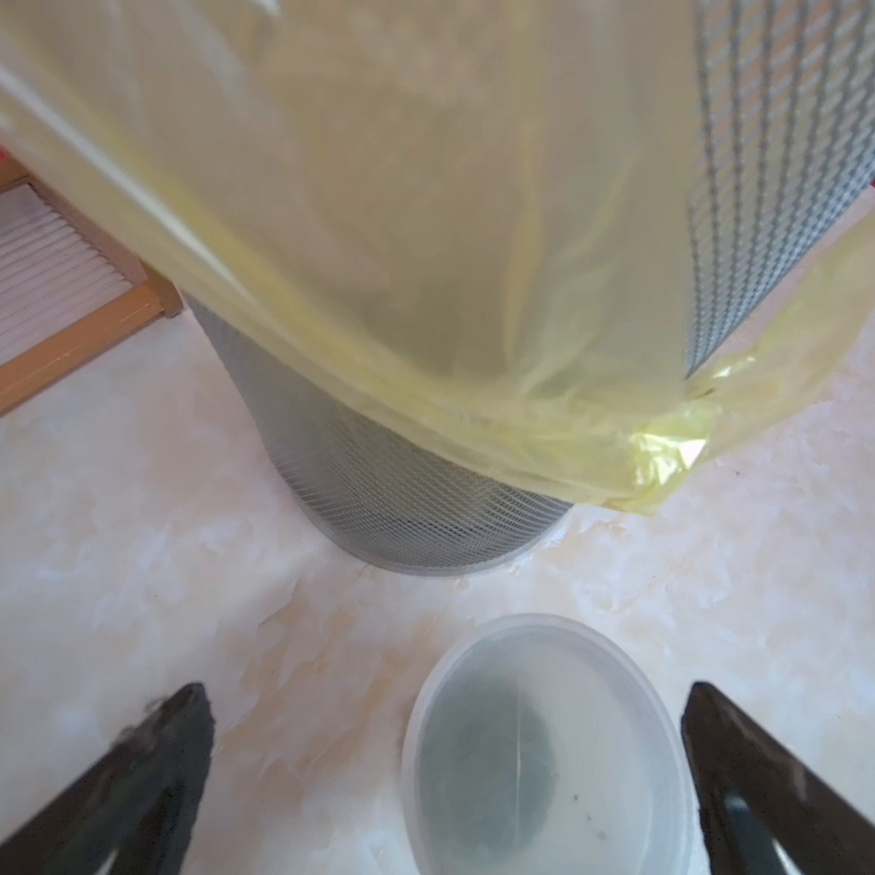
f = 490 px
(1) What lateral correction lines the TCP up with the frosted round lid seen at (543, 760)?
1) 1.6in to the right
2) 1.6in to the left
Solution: 1
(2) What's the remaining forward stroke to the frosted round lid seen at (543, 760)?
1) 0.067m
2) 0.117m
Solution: 1
